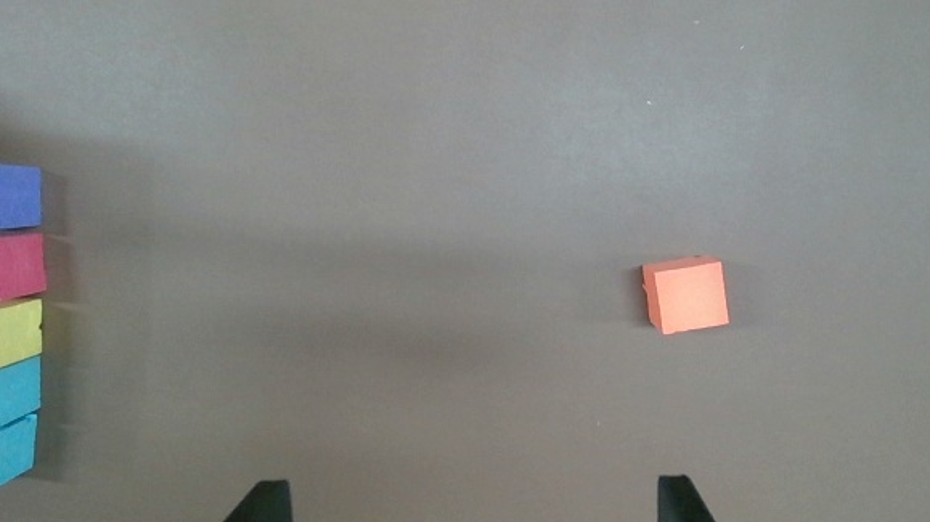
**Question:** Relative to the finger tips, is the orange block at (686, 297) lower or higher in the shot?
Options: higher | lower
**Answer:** higher

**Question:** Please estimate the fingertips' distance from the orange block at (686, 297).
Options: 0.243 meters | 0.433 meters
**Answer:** 0.433 meters

